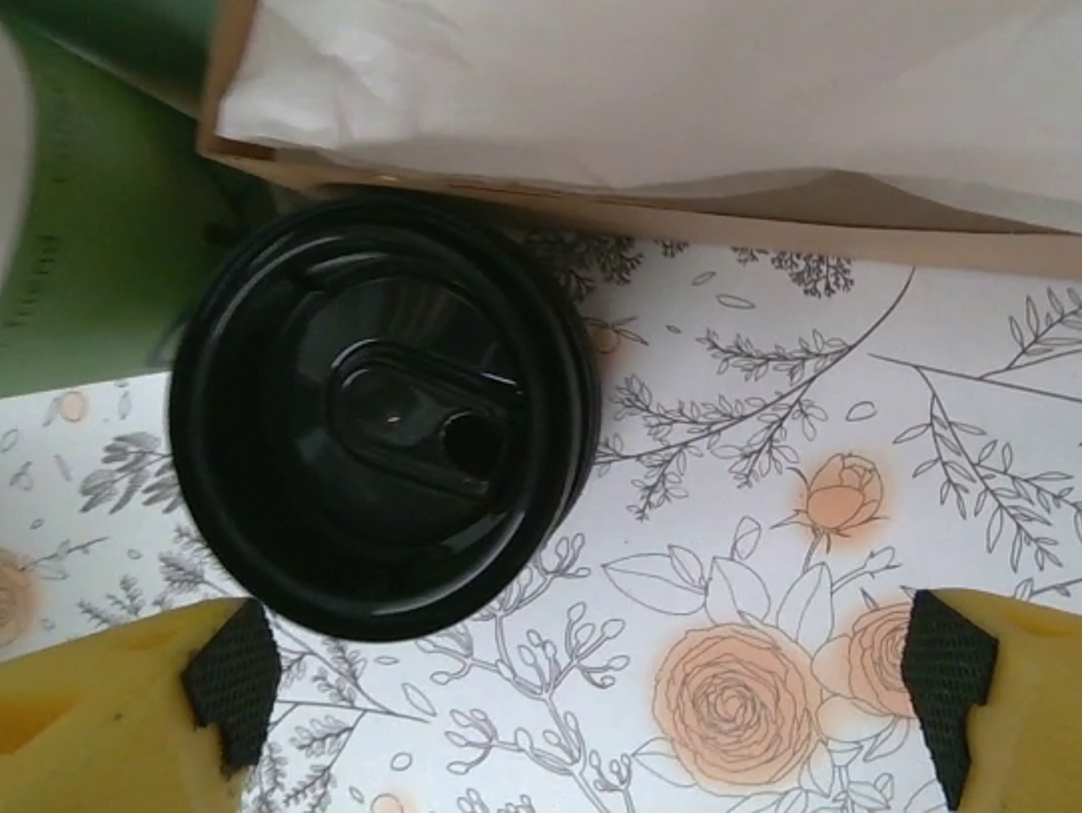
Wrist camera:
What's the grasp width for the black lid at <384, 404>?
It's about 9.1 centimeters across.

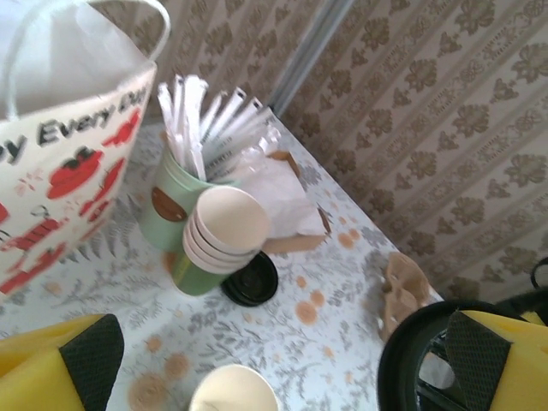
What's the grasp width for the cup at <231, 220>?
It's about 8.6 centimeters across.

